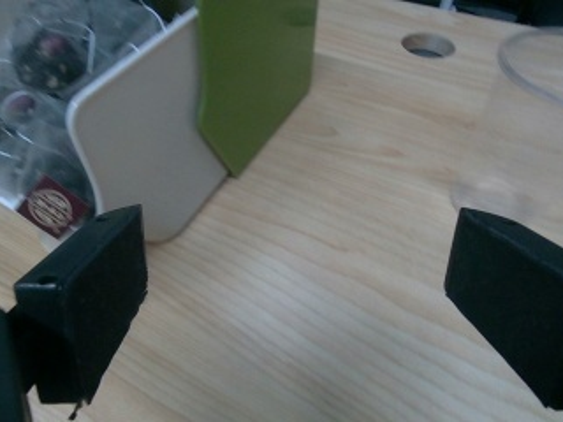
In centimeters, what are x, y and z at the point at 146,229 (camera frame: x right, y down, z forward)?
(-7.0, 1.0, 19.5)

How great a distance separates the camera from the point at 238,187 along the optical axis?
0.251 meters

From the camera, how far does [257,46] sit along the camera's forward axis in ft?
0.692

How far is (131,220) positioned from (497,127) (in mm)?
178

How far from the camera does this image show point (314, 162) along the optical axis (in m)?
0.267

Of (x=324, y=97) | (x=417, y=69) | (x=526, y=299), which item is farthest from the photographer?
(x=417, y=69)

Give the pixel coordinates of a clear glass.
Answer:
(562,113)

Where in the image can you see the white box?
[141,132]

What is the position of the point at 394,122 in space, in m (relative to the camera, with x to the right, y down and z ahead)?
(0.086, -0.068, 0.299)

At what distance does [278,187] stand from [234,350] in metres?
0.110

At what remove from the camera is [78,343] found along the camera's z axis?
63mm

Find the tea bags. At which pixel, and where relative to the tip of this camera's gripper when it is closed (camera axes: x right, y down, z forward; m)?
(36, 60), offset (-0.111, -0.075, 0.049)

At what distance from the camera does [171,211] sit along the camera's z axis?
20.7cm

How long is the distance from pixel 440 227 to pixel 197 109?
156mm

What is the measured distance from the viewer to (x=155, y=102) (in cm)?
15.9

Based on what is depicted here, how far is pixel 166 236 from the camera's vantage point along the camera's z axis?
21.6 centimetres

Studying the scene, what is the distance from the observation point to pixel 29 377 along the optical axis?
2.45 inches

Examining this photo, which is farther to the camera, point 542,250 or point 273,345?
point 273,345

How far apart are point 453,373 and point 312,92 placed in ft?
0.759

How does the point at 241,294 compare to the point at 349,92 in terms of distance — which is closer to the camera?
the point at 241,294
